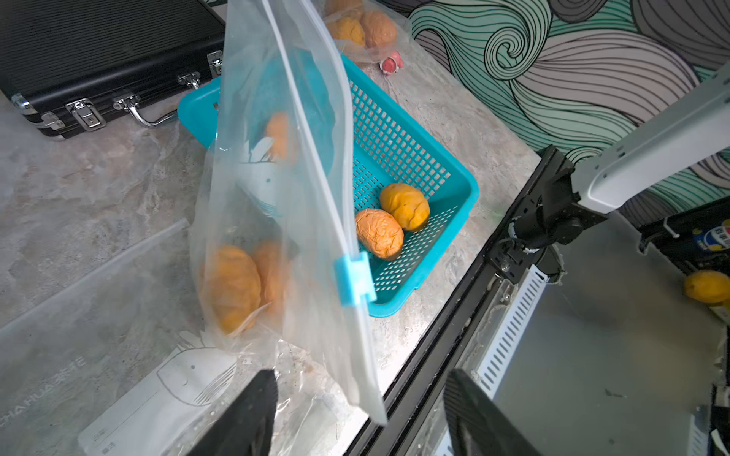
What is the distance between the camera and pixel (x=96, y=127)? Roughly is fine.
~369 mm
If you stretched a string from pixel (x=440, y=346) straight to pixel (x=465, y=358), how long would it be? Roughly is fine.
~42 mm
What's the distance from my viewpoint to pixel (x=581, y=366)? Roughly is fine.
~444 mm
